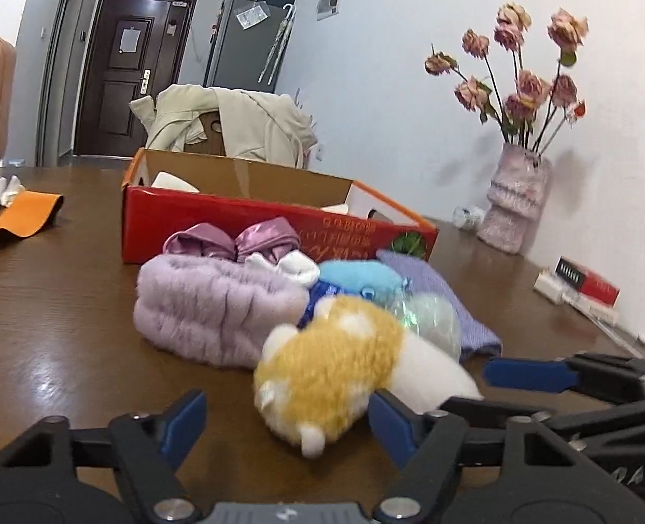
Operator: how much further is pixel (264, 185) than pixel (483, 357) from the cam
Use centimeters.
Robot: 23.2
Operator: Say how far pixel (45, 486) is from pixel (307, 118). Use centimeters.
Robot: 129.7
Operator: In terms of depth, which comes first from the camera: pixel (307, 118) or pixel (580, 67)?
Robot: pixel (580, 67)
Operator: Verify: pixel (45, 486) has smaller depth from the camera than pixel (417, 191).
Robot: yes
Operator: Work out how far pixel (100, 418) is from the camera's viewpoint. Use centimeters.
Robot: 15.9
